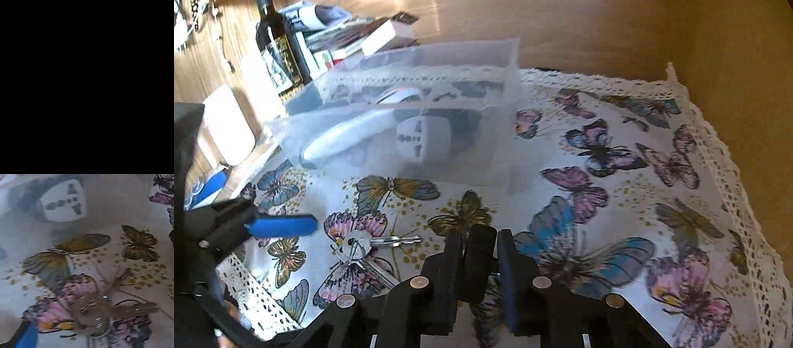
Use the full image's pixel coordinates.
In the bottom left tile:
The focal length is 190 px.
Straight-line distance, the spot at <168, 324> to the white plug adapter seen at <65, 201>? No need to be exact.

12 centimeters or so.

Which is the more faraway one, the spot at <46, 222> or the spot at <165, 205>?

The spot at <165, 205> lies farther out.

From this vantage point, how far off is the white plug adapter seen at <65, 201>? No need to be exact.

The depth is 14 centimeters.

How much distance separates the camera from the spot at <168, 324>? No need to be exact.

Maybe 12 centimeters.

Depth estimate for the spot at <127, 346>, please. No need to be exact.

The camera is 11 centimeters from the spot at <127, 346>.

Estimate how far the spot at <165, 205> lies from the spot at <114, 297> in the physical scene. No need to be exact.

That's roughly 13 centimeters.

the depth at the spot at <76, 275>? No need to be exact.

Looks like 15 centimeters.

What's the depth to the spot at <114, 297>? No need to be exact.

It's 14 centimeters away.

